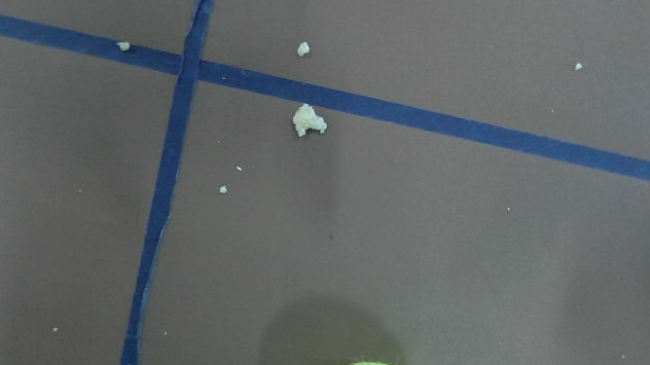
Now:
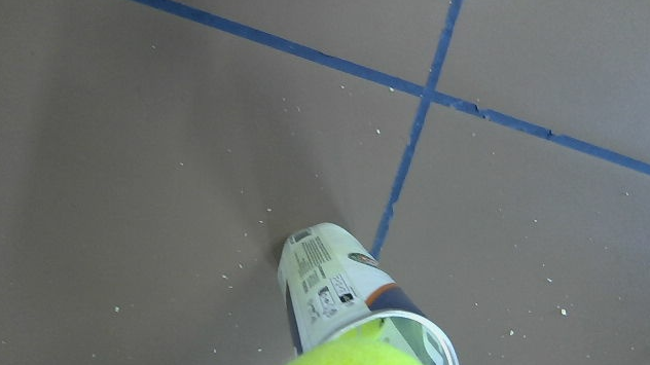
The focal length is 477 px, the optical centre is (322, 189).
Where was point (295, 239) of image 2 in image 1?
out of view
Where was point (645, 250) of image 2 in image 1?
out of view
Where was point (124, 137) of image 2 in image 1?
[467, 351]
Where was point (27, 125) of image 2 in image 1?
[324, 346]
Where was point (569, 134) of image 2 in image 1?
out of view
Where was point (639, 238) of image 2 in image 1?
out of view
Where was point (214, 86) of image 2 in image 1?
[602, 261]
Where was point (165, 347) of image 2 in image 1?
out of view
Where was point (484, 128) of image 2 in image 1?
out of view
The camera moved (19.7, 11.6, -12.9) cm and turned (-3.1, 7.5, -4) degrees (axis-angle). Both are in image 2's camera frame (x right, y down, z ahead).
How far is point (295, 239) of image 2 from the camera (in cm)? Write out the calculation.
In image 1: out of view, so can't triangulate
Depth ~ 38.5 cm
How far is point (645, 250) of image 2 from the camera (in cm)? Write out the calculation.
In image 1: out of view, so can't triangulate
Depth ~ 47.9 cm
